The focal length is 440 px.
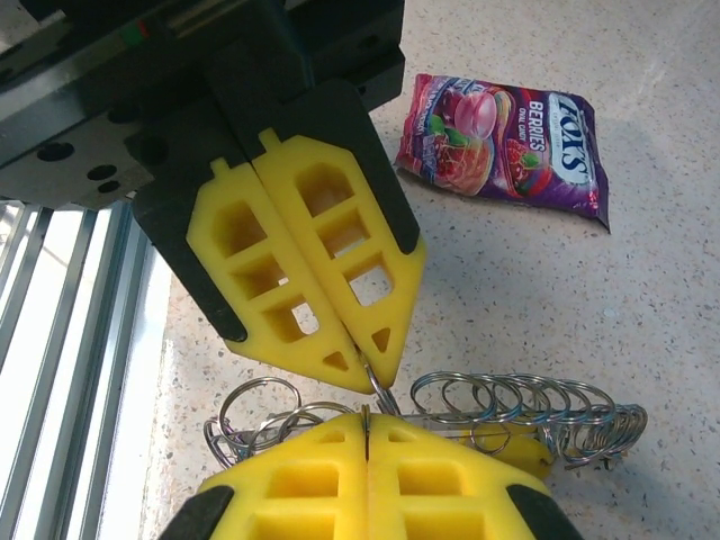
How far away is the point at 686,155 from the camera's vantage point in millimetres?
373

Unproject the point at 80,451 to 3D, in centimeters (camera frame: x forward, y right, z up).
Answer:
(22.5, -14.5, -9.2)

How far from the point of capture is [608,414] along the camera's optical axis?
245 mm

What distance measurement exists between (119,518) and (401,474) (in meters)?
0.203

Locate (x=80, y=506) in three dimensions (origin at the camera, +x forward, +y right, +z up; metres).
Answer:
(0.212, -0.137, -0.113)

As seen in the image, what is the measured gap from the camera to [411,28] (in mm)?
450

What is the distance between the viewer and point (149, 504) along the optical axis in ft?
0.696

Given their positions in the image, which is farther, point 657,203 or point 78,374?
point 657,203

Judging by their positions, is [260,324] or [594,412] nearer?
[260,324]

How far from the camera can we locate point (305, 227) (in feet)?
0.321

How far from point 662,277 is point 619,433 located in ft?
0.413

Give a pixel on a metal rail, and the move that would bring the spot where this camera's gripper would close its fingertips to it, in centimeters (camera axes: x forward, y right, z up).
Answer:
(68, 326), offset (16.5, -17.5, 0.4)

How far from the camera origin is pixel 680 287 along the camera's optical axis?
0.986 feet

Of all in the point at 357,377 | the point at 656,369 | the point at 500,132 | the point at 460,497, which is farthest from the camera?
the point at 500,132

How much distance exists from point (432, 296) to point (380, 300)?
0.186 metres

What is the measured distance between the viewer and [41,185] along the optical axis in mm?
96

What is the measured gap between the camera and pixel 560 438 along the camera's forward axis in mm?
238

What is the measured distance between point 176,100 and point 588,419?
25.2cm
